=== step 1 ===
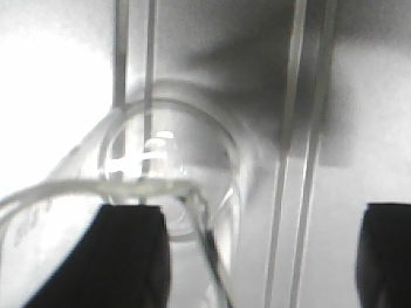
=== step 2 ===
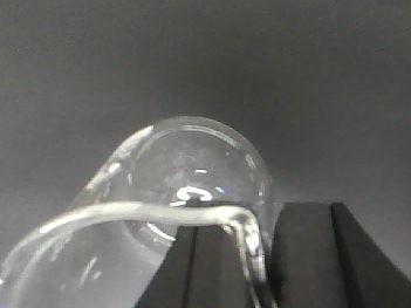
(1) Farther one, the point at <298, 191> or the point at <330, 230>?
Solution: The point at <298, 191>.
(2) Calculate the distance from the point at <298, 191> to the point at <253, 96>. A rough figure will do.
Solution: 6 centimeters.
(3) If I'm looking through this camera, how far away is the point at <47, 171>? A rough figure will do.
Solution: 33 centimeters.
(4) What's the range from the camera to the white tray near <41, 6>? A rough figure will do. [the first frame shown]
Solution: 15 centimeters.
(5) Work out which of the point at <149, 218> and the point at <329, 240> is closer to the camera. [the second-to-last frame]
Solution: The point at <149, 218>.
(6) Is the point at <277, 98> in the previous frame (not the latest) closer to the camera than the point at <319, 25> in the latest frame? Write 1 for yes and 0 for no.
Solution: 1
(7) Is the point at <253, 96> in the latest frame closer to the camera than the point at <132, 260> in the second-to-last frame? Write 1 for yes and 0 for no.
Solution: 0
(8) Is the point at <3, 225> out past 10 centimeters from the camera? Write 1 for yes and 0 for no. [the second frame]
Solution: 1
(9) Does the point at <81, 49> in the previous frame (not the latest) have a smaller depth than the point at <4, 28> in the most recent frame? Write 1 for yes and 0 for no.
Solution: 1
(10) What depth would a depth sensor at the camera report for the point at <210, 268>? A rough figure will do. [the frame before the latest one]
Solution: 17 centimeters.
